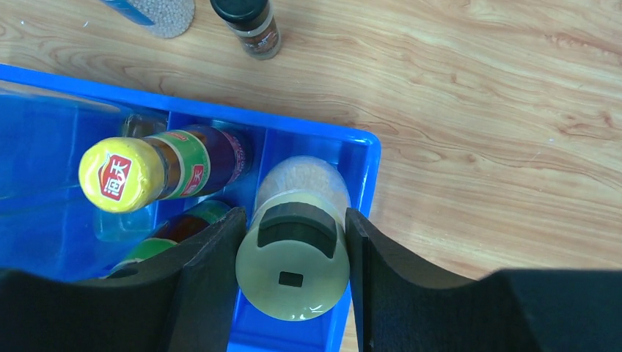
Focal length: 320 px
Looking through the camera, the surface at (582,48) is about 31.1 centimeters away.
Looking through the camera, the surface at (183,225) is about 22.5 centimeters away.
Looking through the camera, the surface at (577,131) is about 31.9 centimeters away.
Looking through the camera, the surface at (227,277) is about 11.9 centimeters away.
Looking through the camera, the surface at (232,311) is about 12.7 centimeters away.
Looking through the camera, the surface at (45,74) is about 23.7 centimeters away.
